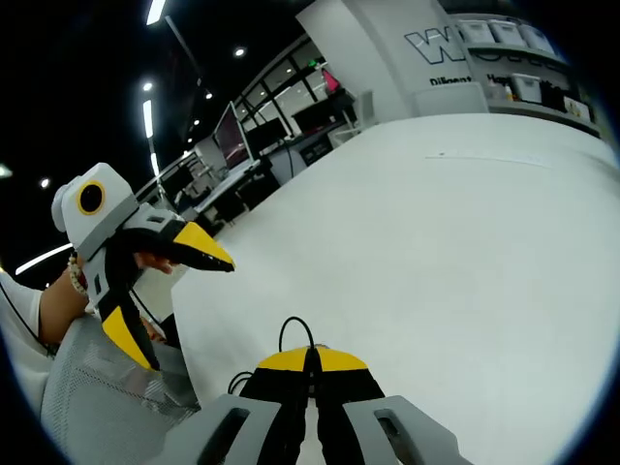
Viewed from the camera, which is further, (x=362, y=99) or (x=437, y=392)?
(x=362, y=99)

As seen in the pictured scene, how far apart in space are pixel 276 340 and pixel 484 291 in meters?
0.211

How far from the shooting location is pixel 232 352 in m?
0.211

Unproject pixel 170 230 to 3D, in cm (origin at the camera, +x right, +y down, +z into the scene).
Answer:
(-10.4, -1.1, 12.3)

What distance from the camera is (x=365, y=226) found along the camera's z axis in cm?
27.9

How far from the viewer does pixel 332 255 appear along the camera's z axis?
0.265 meters

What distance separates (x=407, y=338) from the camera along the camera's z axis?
141 millimetres

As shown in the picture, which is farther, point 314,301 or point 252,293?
point 252,293

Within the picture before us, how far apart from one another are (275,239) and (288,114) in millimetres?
3300

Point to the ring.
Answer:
(294,319)

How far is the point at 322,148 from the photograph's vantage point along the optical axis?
1.769 meters

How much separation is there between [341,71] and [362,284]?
1.995 m

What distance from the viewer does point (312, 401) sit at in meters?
0.132

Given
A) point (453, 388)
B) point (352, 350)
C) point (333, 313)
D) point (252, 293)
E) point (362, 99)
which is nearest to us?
point (453, 388)

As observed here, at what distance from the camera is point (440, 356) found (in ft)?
0.379

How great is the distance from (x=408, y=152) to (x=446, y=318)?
40.5 cm

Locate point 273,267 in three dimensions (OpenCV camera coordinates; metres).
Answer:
(-0.060, 0.035, 0.308)

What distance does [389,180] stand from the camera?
1.133ft
